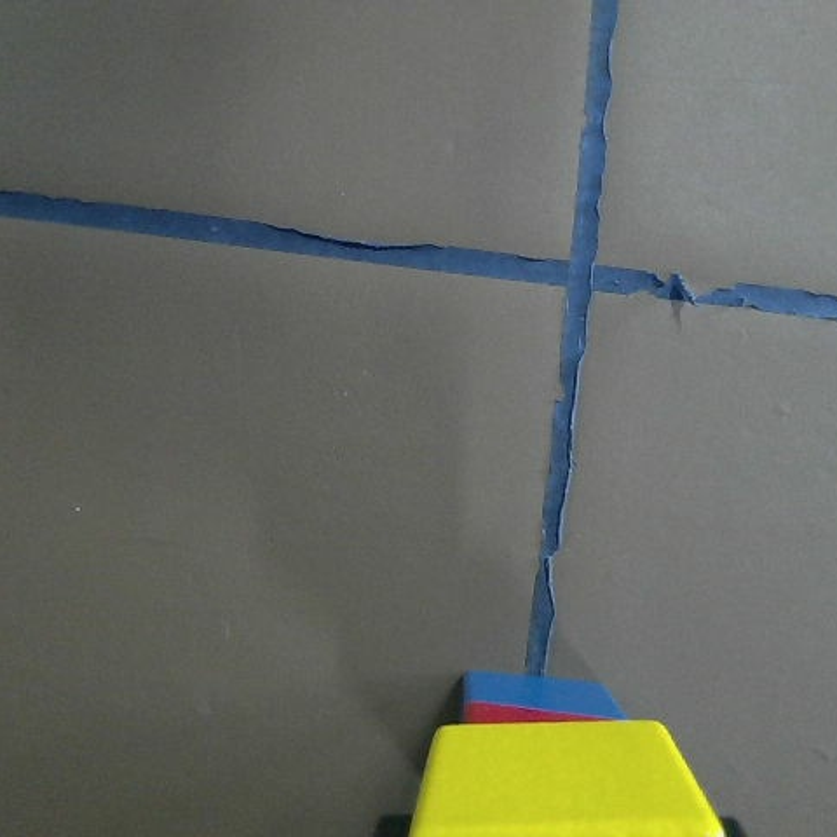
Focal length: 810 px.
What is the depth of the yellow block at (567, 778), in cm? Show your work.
True size ≈ 5.2 cm
Opposite edges: (424, 778), (693, 778)
Apparent size = 693 − 424 = 269 px
Distance = focal length × true size / apparent size = 810 × 5.2 / 269 = 15.7 cm
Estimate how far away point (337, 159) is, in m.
0.298
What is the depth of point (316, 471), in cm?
29.0
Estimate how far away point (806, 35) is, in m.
0.314
